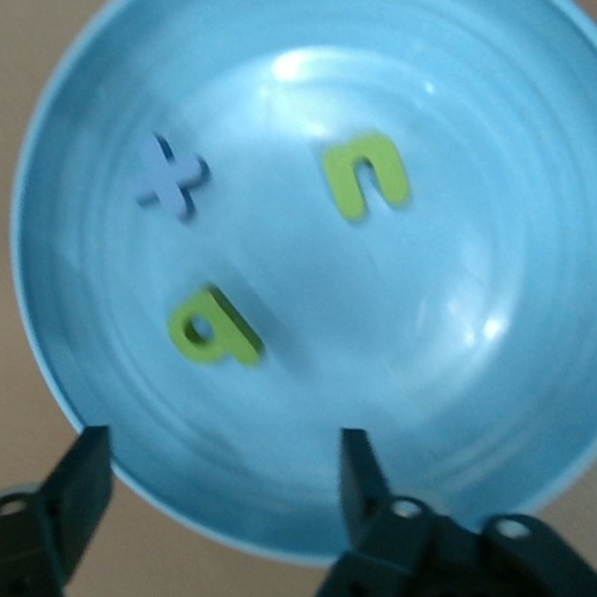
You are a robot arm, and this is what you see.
1. Which direction, right or left as seen by the camera, moves the green p-shaped letter at pixel (211, 327) horizontally farther from the green u-shaped letter at pixel (378, 151)?
Left
2. Looking at this photo, which side of the green p-shaped letter at pixel (211, 327) holds the green u-shaped letter at pixel (378, 151), left or right?
Right
